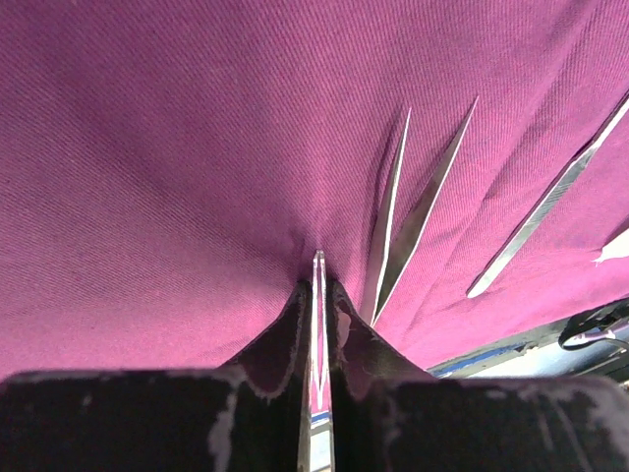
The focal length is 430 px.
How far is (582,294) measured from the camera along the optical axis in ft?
0.94

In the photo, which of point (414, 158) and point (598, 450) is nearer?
point (598, 450)

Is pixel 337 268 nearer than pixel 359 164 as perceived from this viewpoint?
No

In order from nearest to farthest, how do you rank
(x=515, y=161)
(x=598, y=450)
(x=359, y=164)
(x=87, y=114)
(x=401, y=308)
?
(x=598, y=450), (x=87, y=114), (x=359, y=164), (x=515, y=161), (x=401, y=308)

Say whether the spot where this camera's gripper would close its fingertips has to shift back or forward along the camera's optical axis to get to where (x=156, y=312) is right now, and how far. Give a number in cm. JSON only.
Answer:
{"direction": "back", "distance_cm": 2.3}

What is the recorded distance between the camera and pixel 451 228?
146 mm

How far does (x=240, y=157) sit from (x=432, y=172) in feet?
0.18

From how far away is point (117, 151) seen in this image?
0.08 meters

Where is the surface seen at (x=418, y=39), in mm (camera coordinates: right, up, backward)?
(20, 37, -80)

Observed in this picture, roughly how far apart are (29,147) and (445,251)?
132 millimetres

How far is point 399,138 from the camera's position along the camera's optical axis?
3.98 inches

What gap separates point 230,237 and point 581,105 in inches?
4.05

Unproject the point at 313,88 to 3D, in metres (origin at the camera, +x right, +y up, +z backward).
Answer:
(0.000, 0.028, -0.081)

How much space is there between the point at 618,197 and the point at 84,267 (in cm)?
20.3

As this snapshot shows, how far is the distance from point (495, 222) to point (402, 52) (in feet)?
0.31

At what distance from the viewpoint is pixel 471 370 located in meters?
0.38

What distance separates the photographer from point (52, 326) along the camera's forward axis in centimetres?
11.4

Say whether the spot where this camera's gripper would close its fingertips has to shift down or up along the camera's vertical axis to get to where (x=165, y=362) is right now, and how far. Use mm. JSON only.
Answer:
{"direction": "down", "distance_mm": 27}

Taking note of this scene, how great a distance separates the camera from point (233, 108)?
7.9cm

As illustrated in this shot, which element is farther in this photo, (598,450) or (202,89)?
(202,89)

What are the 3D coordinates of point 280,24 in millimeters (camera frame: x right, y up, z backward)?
(-5, 34, -69)

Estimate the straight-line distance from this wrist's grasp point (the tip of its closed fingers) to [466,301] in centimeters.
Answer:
10.4

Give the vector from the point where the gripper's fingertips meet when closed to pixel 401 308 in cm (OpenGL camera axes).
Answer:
(3.8, -1.4, -4.2)

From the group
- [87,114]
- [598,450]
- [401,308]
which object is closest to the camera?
[598,450]

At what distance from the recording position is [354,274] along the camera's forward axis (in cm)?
14.9

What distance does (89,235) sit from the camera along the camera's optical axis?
0.09m

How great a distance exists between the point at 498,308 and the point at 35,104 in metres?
0.25
